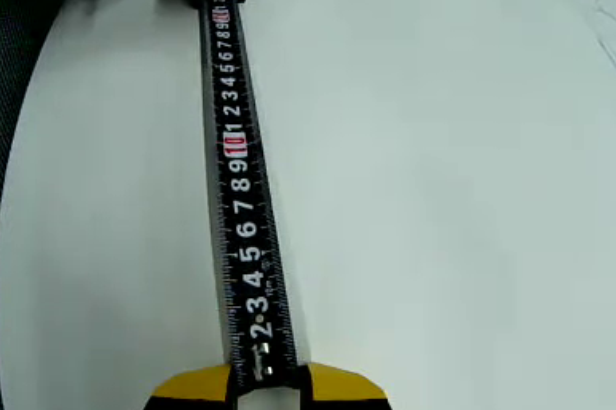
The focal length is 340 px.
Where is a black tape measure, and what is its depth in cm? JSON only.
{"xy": [246, 251], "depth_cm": 11.9}
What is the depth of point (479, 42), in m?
0.19
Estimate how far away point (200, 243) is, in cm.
14.2
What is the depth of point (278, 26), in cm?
19.0
